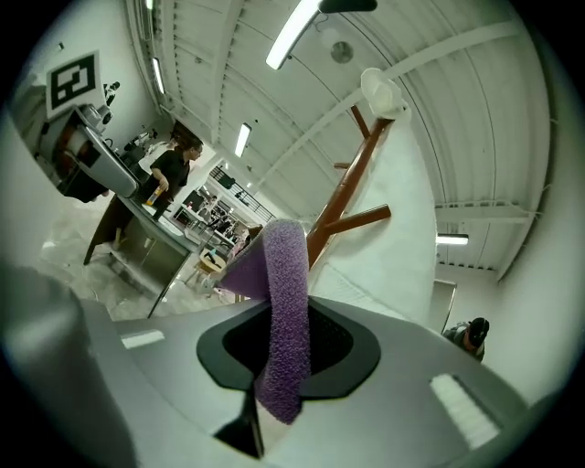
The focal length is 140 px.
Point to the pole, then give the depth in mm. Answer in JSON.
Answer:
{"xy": [352, 183], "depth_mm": 239}

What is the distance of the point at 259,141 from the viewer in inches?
100.39

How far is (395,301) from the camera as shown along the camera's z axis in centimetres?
9.2

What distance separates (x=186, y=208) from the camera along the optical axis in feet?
10.33

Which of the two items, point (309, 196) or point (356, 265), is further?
point (309, 196)

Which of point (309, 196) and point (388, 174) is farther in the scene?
point (309, 196)

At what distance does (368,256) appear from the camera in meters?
0.14

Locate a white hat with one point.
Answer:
(379, 91)

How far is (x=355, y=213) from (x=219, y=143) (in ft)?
15.23

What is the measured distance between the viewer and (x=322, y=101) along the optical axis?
1308mm

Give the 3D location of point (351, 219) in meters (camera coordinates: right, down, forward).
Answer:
(0.080, -0.013, 0.183)

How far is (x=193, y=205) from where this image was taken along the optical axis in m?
3.38

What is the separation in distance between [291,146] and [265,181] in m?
1.80

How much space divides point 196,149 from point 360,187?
1715 mm

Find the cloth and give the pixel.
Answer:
(284,311)

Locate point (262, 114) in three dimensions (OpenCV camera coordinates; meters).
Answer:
(-0.519, -1.919, 1.901)

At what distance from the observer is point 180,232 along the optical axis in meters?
1.03

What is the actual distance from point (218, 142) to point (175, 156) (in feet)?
9.86

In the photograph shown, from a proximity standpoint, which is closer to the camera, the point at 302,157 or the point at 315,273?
the point at 315,273

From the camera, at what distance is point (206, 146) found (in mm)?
3453
